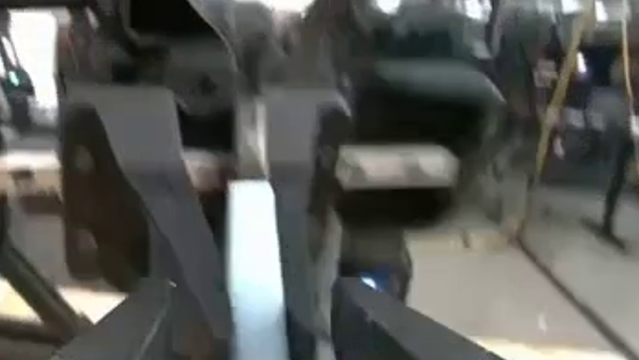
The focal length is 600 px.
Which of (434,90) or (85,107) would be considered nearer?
(85,107)

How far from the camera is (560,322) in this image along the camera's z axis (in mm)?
2941

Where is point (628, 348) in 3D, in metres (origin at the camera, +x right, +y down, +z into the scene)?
(1.295, 0.721, 2.778)

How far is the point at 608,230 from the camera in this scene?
457.1 centimetres

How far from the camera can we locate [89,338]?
7.5 centimetres

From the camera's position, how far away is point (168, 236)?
0.124 metres

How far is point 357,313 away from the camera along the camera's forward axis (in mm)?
93

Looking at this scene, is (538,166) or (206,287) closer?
(206,287)

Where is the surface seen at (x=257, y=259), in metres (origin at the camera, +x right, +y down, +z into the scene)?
(-0.013, 0.017, 0.126)

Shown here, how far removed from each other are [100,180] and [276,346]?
0.226 ft

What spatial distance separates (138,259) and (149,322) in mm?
77

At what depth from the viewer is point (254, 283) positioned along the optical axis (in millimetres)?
121

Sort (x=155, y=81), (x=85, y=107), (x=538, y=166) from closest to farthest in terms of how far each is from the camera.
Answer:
(x=85, y=107) < (x=155, y=81) < (x=538, y=166)

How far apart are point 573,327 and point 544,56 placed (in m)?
2.038

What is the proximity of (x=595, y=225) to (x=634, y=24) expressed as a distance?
1.377 metres

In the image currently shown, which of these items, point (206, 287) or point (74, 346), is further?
point (206, 287)

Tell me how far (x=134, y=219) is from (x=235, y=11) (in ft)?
0.223

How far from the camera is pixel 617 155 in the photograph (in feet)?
14.710

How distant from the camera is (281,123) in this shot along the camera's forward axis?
159mm

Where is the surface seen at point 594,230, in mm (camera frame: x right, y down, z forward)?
(1884, 362, 4570)

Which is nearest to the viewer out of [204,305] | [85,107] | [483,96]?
[204,305]

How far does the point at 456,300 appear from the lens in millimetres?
3029
